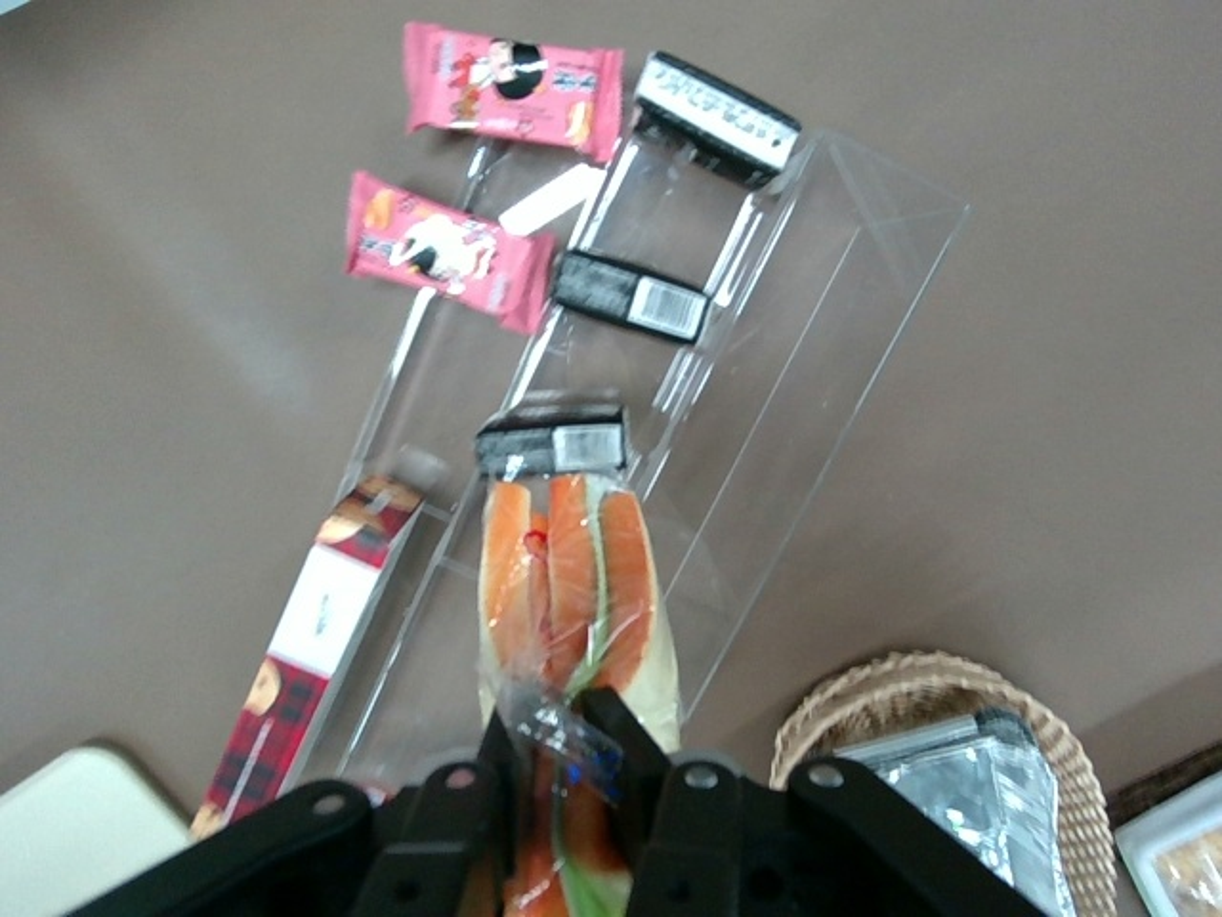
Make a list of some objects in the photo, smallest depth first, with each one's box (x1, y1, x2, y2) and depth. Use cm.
- pink snack package: [405, 23, 622, 162], 39.3 cm
- pink snack package: [346, 172, 554, 334], 41.3 cm
- red plaid cookie box: [193, 476, 422, 839], 41.3 cm
- clear plastic tray: [290, 134, 966, 787], 47.9 cm
- woven wicker basket: [769, 653, 1117, 917], 48.9 cm
- white plastic object: [0, 745, 189, 917], 57.8 cm

